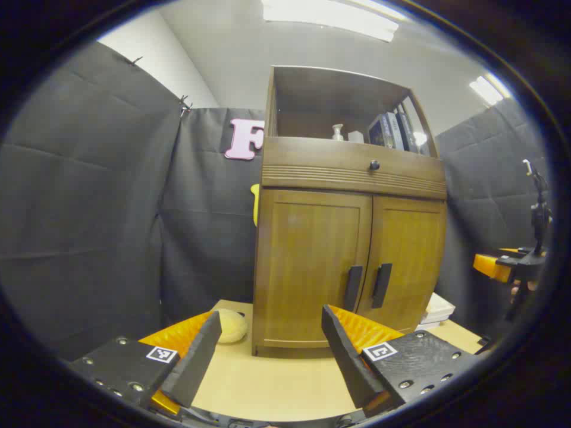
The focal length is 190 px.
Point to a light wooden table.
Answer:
[275,386]

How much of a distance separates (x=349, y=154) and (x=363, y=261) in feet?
0.98

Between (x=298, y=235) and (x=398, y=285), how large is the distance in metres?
0.33

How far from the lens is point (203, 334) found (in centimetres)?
9.0

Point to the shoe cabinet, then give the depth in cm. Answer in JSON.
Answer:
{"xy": [349, 238], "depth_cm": 43.3}

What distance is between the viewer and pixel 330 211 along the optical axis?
433 mm

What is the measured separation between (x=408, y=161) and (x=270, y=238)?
0.46m

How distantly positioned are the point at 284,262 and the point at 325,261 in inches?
3.74

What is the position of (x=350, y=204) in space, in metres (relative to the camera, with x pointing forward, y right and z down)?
(0.436, 0.156, -0.025)

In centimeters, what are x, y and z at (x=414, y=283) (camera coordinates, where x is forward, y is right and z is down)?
(42.9, 38.5, 22.4)

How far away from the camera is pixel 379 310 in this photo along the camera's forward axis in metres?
0.42

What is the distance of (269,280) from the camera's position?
41.4 centimetres

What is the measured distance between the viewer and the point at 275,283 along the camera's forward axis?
1.361ft

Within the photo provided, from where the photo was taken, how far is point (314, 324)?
41.3 centimetres

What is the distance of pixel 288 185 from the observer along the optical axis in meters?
0.42

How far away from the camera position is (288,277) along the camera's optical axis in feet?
1.37
